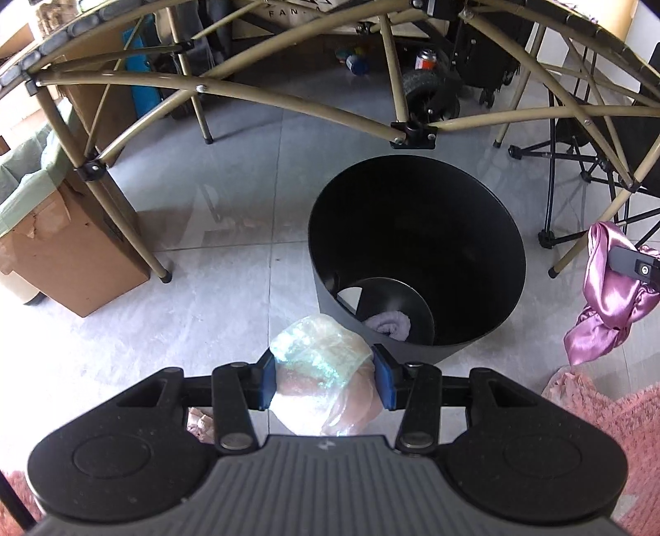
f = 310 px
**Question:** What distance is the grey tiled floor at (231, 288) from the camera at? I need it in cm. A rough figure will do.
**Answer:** 56

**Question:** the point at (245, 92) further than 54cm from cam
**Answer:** no

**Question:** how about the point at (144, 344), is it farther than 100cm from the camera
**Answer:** no

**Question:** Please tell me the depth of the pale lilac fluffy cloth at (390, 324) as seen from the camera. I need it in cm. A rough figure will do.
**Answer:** 50

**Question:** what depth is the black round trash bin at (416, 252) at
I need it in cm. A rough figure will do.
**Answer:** 47

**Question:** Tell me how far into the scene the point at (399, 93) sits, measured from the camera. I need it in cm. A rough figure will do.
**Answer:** 30

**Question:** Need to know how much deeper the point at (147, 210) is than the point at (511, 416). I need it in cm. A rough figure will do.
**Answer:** 59

